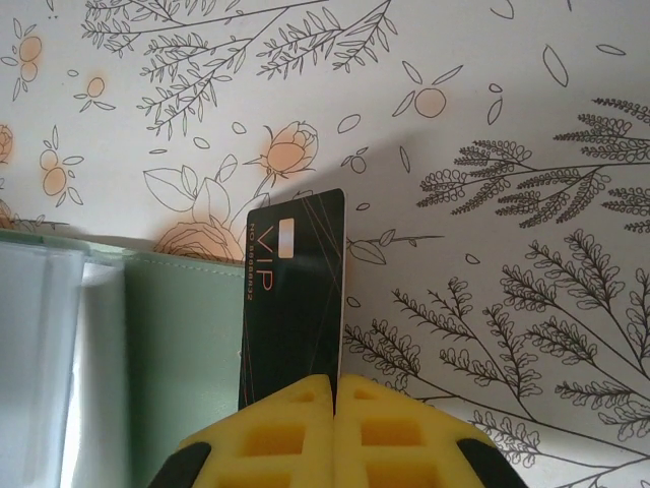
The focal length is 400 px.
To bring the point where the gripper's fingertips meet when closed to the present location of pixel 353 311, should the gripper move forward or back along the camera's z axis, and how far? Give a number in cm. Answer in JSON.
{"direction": "forward", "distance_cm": 3.1}

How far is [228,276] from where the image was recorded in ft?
0.444

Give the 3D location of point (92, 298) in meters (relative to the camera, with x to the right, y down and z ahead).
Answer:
(-0.092, 0.021, 0.155)

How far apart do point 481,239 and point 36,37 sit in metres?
0.200

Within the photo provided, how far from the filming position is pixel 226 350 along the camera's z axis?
136 mm

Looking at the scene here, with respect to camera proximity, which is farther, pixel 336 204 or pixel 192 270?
pixel 192 270

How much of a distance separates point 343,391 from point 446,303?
0.049 metres

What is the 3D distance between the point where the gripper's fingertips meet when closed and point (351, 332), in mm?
32

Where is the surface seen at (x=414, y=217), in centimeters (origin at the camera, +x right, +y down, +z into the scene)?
(2.6, -0.8, 12.0)

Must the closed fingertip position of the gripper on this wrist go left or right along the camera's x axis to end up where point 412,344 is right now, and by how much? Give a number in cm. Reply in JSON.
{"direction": "right", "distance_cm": 2.4}

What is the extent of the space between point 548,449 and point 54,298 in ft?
0.601

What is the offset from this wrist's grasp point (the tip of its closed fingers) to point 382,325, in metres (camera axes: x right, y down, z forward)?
(0.015, -0.011, 0.028)

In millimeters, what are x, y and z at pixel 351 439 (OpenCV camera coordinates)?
(4, 32, 64)

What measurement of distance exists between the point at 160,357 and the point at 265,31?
12.2cm

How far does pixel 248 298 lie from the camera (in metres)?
0.123

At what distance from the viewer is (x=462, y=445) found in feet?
0.201

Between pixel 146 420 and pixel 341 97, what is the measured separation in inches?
5.28

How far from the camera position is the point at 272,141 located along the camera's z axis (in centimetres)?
13.5

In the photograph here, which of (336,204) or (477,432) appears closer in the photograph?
(477,432)

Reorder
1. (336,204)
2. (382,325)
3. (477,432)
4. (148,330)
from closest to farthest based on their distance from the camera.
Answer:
(477,432) → (336,204) → (382,325) → (148,330)

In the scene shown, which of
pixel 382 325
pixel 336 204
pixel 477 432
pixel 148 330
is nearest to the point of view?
pixel 477 432

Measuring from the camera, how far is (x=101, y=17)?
160mm

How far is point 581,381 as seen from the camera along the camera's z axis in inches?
4.14

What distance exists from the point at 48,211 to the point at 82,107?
4.6 centimetres

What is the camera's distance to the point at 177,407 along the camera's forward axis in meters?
0.141

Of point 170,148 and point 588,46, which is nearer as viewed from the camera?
point 588,46

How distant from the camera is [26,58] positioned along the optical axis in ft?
0.561
